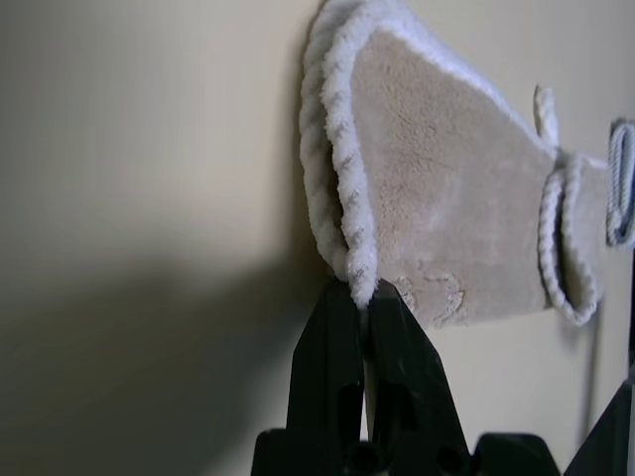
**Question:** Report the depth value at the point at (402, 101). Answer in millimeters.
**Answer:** Around 131mm.

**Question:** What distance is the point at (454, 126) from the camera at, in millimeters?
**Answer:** Around 148mm.

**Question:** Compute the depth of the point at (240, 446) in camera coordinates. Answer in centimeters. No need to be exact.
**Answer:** Around 12cm.

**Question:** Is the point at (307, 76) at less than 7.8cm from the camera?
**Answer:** Nope.

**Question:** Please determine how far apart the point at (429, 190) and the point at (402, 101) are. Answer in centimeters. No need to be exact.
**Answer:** Around 3cm.

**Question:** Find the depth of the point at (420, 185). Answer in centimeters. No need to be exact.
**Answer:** Around 14cm.

